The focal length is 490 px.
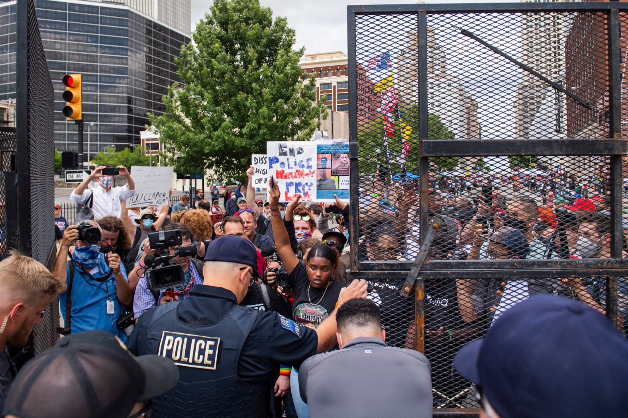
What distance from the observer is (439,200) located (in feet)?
8.09

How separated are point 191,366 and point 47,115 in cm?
321

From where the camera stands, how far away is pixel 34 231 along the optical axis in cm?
310

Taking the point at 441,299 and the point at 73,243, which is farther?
the point at 73,243

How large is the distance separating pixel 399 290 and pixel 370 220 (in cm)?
48

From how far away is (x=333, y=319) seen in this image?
2.82 m

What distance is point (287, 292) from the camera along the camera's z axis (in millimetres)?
4230

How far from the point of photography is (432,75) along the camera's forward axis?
2.49 meters

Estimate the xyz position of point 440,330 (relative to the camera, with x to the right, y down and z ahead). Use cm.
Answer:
(67, 64, 256)

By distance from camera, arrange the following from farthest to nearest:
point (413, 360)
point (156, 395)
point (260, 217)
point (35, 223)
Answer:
point (260, 217), point (35, 223), point (413, 360), point (156, 395)

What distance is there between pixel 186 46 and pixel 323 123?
95.2 ft

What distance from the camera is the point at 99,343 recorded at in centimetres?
145

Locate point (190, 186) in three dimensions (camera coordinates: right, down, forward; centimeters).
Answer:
(-488, -89, 1920)

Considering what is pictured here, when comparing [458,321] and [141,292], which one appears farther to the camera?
[141,292]

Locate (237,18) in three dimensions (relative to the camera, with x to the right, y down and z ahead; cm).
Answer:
(-325, -810, 2066)

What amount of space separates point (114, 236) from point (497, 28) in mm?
4272

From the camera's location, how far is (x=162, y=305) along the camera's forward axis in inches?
103

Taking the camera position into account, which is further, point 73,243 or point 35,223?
point 73,243

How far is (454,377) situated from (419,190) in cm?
104

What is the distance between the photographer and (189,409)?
2379mm

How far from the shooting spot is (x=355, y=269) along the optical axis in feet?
7.86

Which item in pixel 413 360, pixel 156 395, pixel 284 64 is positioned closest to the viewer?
pixel 156 395

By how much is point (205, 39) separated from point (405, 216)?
65.8ft
